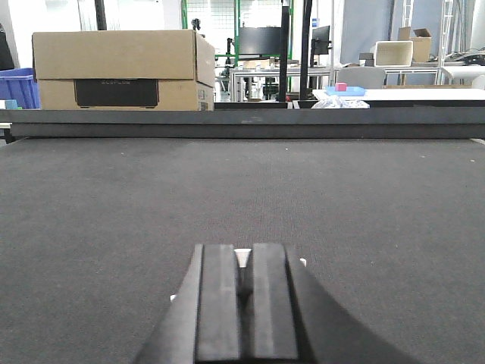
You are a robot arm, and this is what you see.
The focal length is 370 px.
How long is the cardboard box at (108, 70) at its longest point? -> about 0.49 meters
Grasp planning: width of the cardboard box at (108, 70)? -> about 0.21 meters
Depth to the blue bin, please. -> about 1.63 meters
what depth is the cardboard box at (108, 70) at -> about 1.03 meters
